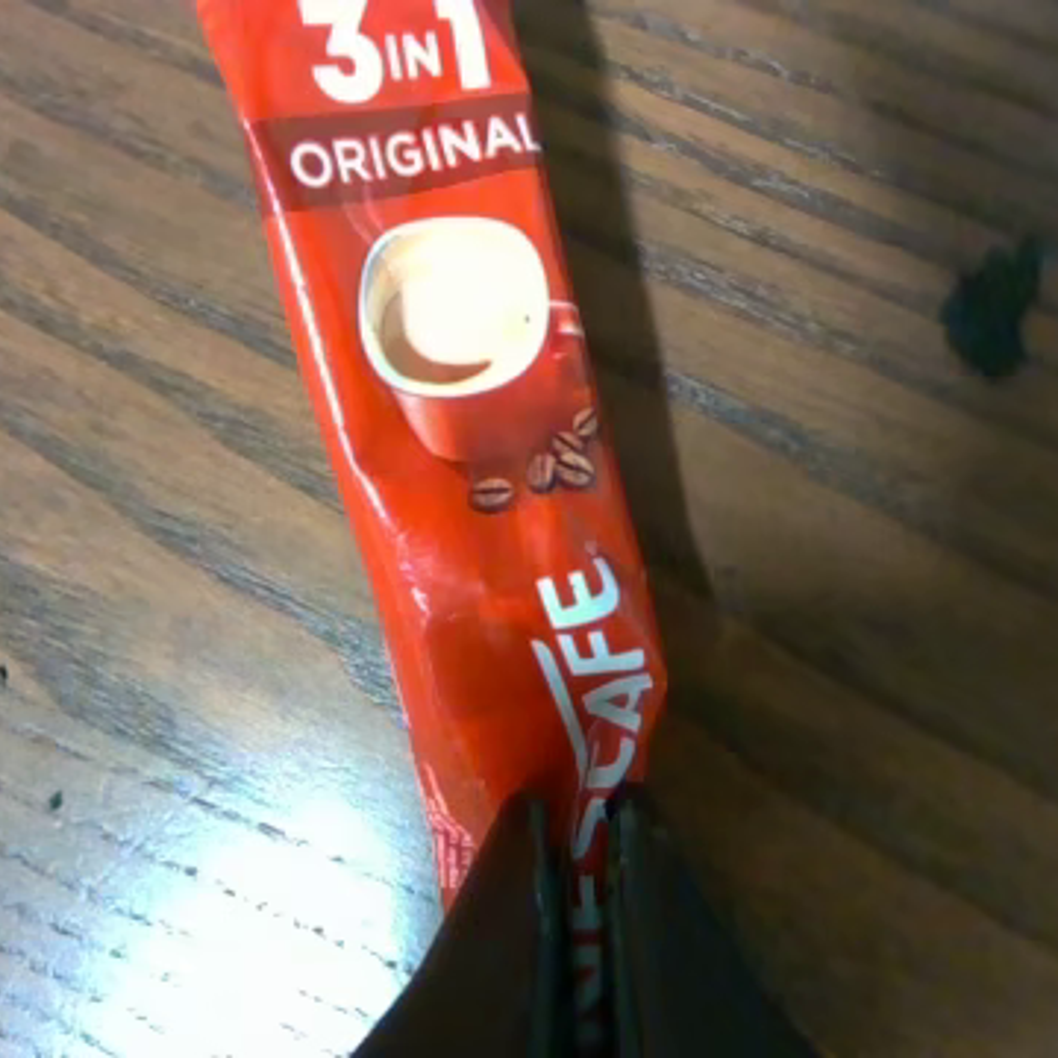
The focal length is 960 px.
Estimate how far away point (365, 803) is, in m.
0.105
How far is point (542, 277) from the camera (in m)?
0.096
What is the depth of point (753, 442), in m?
0.105
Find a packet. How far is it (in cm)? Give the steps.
Position in the image: (374, 83)
Endpoints: (355, 530), (612, 459)
Apparent size = √((612 - 355)² + (530 - 459)²) = 267 px
Actual size ≈ 2.7 cm
Depth = focal length · actual size / apparent size = 960 · 2.7 / 267 = 9.7 cm
